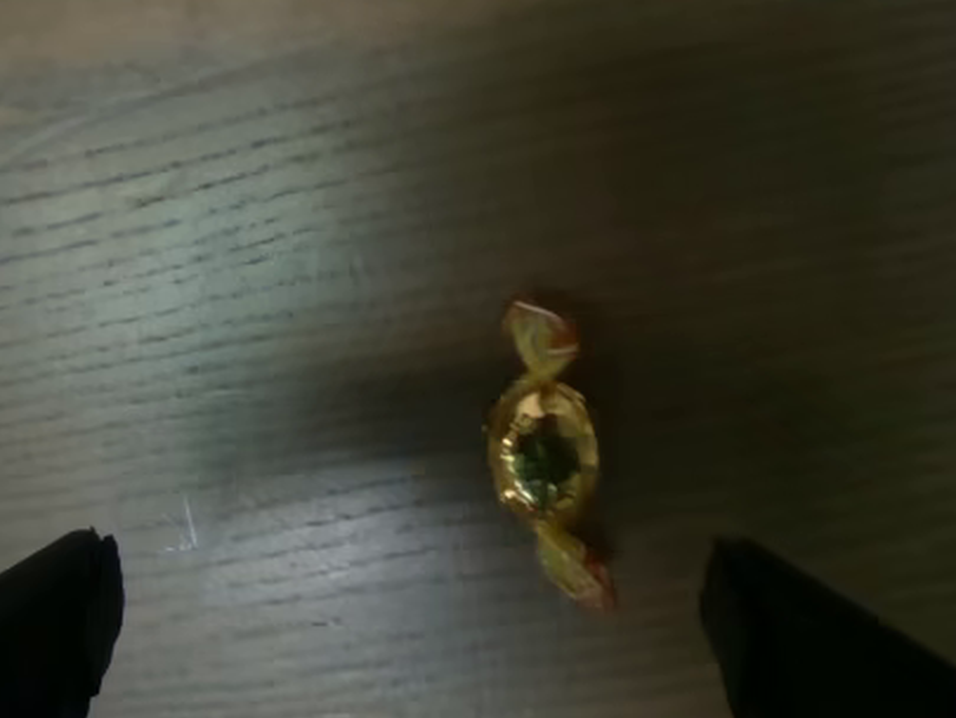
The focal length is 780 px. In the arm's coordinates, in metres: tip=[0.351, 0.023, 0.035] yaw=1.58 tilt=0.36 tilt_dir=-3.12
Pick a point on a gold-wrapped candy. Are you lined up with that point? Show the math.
Gold-wrapped candy: pixel (544, 440)
Where the gripper would land: (426, 423)
Offset right in the image ~ 0.021 m
Offset up in the image ~ 0.001 m
Image right, in the arm's axes = (cos(yaw), sin(yaw)) = (cos(1.58), sin(1.58)) = (-0.009, 1.000)
Image up, in the arm's axes = (-sin(yaw), cos(yaw)) = (-1.000, -0.009)
Move = offset right * image right + offset up * image up = 0.021 * (-0.009, 1.000) + 0.001 * (-1.000, -0.009) = (-0.001, 0.021) m
Goal = tip + move = (0.351, 0.023) + (-0.001, 0.021) = (0.350, 0.044) m
Length of the move = sqrt((-0.001)**2 + 0.021**2) = 0.021 m
Lined up (within 0.02 m)? 0.021 >= 0.02, so no
